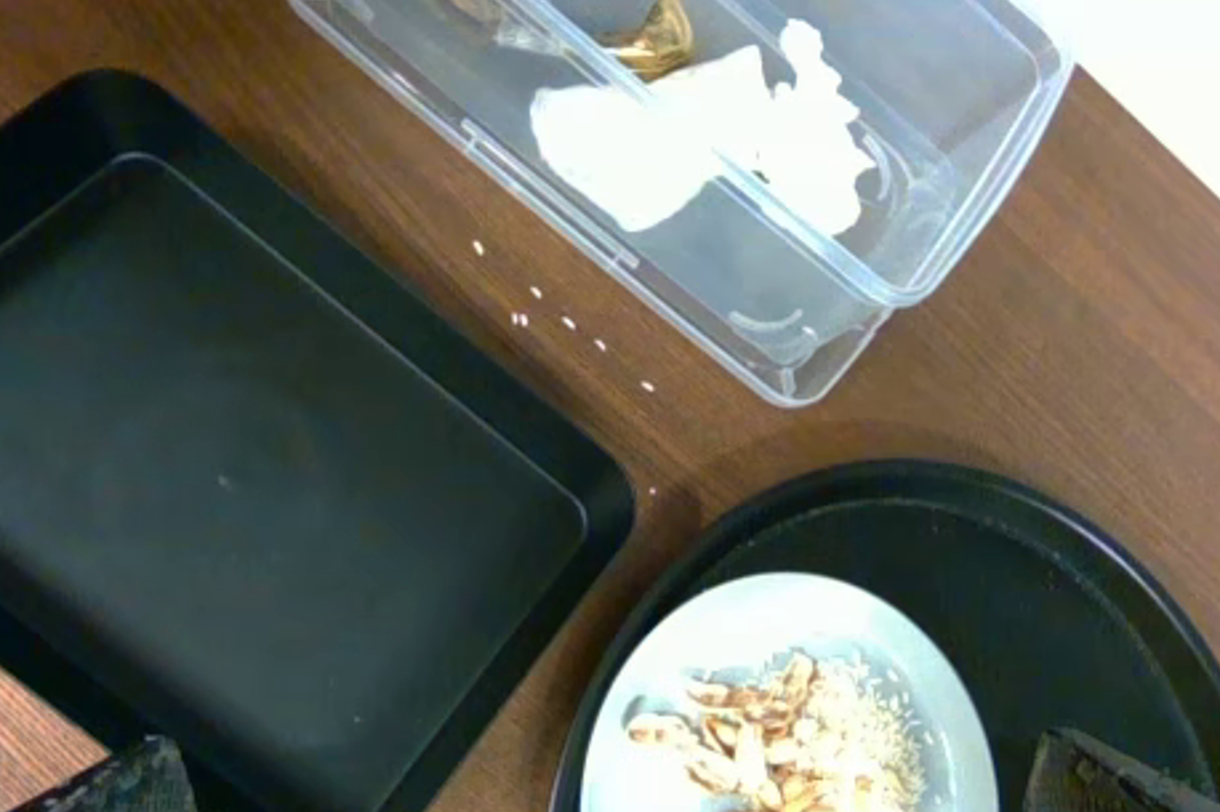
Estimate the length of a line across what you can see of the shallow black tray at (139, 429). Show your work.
Actual size ≈ 19.5 cm
Edges: (7, 668), (334, 234)
Apparent size = sqrt((334 - 7)^2 + (668 - 234)^2) = 543 px
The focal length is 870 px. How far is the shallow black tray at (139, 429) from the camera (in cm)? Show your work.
Depth = focal length * actual size / apparent size = 870 * 19.5 / 543 = 31.2 cm
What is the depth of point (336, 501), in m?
0.34
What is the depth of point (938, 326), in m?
0.46
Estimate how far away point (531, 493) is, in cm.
36.8
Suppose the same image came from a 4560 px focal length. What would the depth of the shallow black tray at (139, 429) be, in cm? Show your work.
Depth = focal length * actual size / apparent size = 4560 * 19.5 / 543 = 163.8 cm
